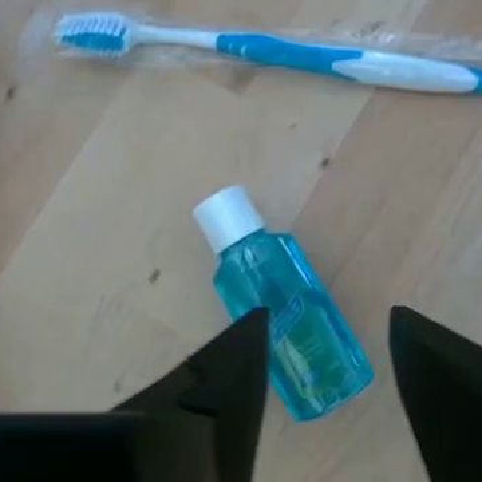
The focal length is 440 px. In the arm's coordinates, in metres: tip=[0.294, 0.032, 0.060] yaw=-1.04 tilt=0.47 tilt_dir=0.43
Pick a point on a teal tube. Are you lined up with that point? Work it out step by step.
Teal tube: at (284, 322)
Where the gripper would land: (310, 313)
Gap right in the image ≈ -0.010 m
Gap up in the image ≈ -0.002 m
Image right, in the arm's axes = (cos(yaw), sin(yaw)) = (cos(-1.04), sin(-1.04)) = (0.506, -0.862)
Image up, in the arm's axes = (-sin(yaw), cos(yaw)) = (0.862, 0.506)
Move = gap right × image right + gap up × image up = -0.010 × (0.506, -0.862) + (-0.002) × (0.862, 0.506) = (-0.007, 0.008) m
Target = tip + move = (0.294, 0.032) + (-0.007, 0.008) = (0.287, 0.040) m
Length of the move = √((-0.007)² + 0.008²) = 0.011 m
Lined up (within 0.02 m)? 0.011 < 0.02, so yes
